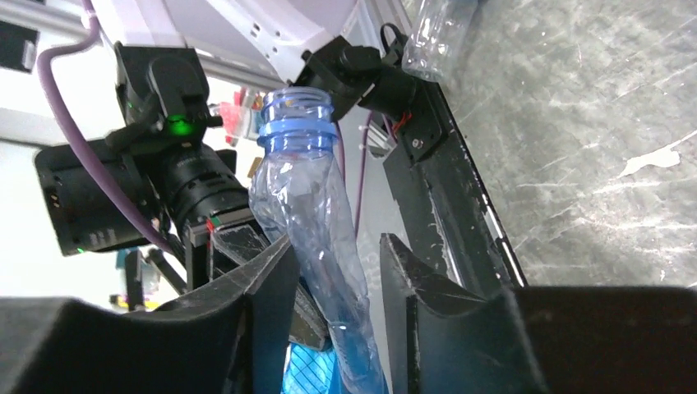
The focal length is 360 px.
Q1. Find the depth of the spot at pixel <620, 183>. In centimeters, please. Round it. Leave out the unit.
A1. 25

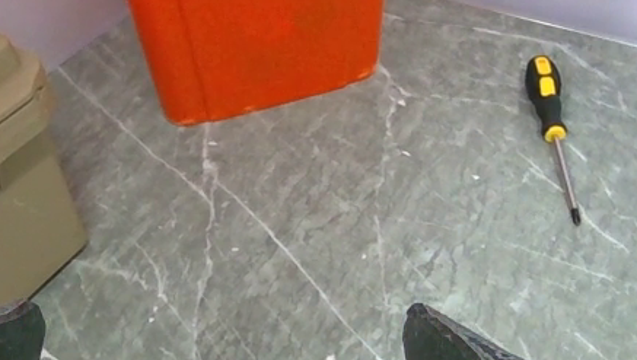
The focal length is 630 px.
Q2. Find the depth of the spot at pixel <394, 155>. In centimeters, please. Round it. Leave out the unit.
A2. 61

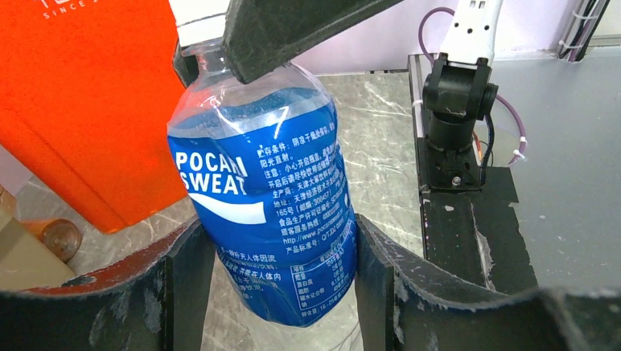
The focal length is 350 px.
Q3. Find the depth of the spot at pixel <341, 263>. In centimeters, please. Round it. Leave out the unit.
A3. 12

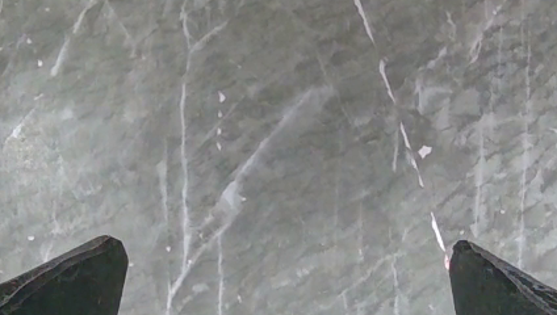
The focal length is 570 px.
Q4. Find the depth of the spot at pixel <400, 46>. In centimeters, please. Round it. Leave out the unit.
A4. 36

